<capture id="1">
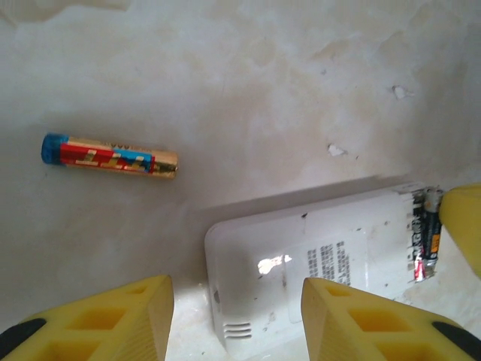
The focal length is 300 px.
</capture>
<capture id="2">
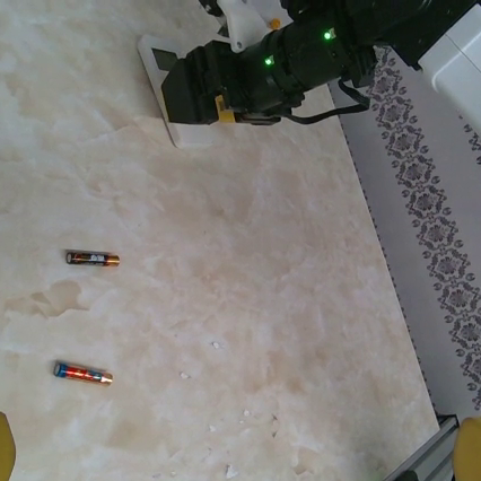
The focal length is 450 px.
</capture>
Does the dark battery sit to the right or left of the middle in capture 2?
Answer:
Left.
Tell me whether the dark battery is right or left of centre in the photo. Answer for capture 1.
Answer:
Right.
